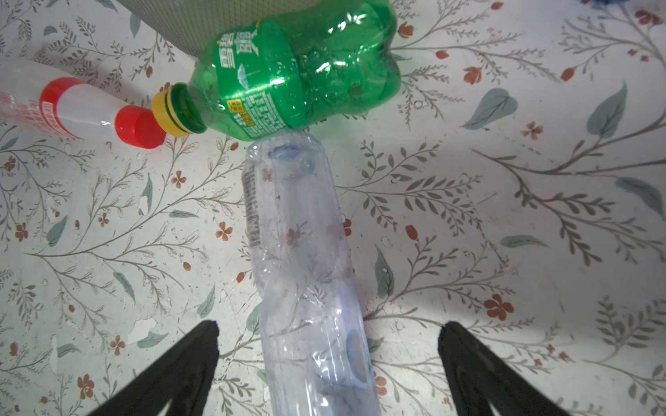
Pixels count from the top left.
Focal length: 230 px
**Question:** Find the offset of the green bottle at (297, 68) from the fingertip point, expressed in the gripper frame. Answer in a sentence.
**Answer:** The arm brings its fingertips to the green bottle by translating the gripper 19 mm left, 93 mm up and 79 mm forward.

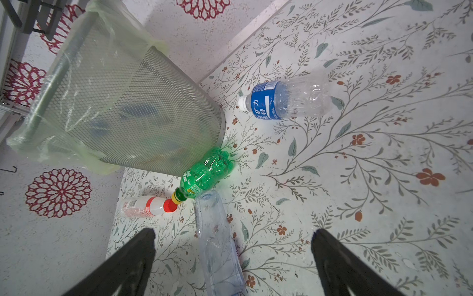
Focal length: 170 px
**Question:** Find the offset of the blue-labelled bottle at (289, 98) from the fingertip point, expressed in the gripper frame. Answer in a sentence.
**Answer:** The arm brings its fingertips to the blue-labelled bottle at (289, 98) by translating the gripper 88 mm right, 32 mm up and 210 mm forward.

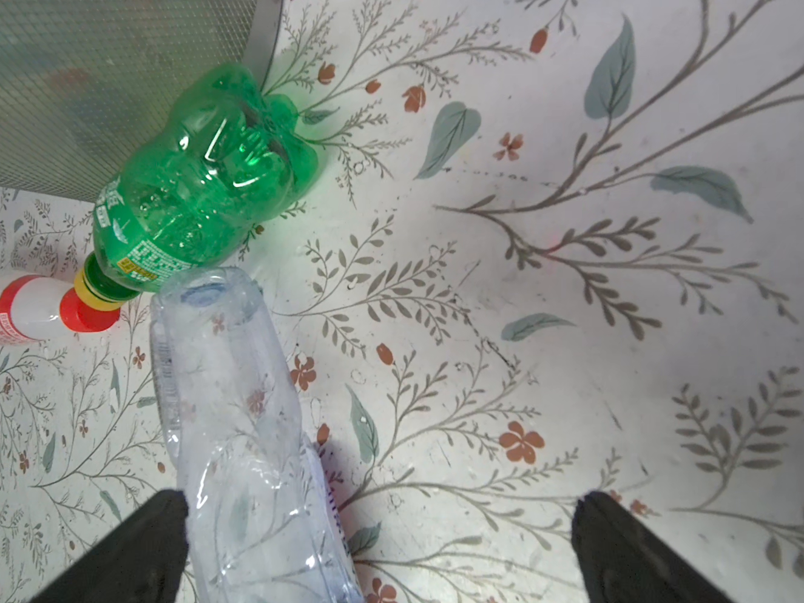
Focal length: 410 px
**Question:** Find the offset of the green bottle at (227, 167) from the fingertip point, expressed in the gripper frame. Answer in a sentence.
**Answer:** The arm brings its fingertips to the green bottle at (227, 167) by translating the gripper 67 mm left, 53 mm up and 111 mm forward.

